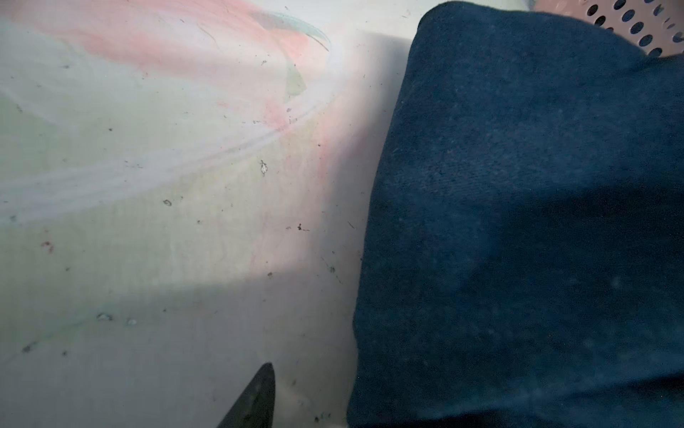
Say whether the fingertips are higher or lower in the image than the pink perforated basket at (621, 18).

The fingertips are lower in the image.

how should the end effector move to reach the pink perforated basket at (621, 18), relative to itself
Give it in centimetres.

It's 26.0 cm right, 15.0 cm up and 20.8 cm forward.

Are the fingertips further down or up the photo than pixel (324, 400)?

In the photo, the fingertips appear further up.

